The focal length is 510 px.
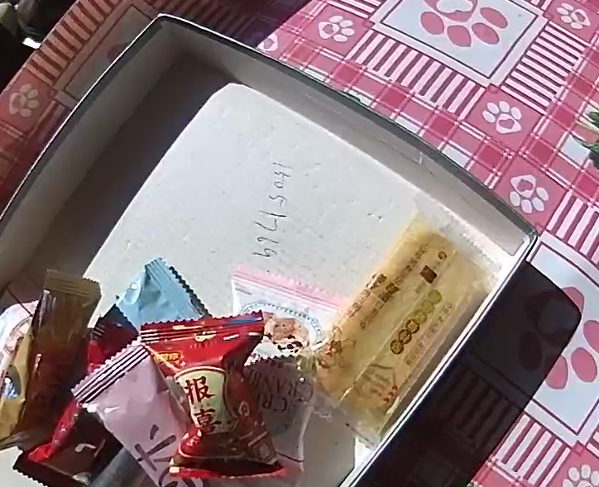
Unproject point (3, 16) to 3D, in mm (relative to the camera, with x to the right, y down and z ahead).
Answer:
(-527, -457, 766)

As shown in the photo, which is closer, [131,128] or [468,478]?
[468,478]

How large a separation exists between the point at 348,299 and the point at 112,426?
0.110 meters

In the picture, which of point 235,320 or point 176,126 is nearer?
point 235,320

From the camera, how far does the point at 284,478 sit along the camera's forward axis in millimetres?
188

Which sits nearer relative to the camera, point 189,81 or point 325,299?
point 325,299

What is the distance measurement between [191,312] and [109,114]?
0.374ft

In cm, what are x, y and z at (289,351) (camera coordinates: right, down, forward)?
(-0.4, 4.2, 19.6)

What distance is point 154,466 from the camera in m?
0.185

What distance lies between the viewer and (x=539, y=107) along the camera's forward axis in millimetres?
224

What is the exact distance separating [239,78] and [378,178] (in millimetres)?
88

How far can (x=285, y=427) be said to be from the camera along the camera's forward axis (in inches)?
7.44

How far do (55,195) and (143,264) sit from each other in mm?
65

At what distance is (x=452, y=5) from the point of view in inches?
9.77

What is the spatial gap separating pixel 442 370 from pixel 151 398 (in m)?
0.112

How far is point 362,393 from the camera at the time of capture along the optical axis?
18.1 cm

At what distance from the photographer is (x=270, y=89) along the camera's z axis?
9.37 inches

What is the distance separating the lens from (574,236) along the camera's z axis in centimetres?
20.6

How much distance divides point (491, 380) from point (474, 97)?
0.435 ft

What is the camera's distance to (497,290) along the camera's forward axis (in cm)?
17.7

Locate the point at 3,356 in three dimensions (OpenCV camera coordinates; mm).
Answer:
(-141, 46, 210)
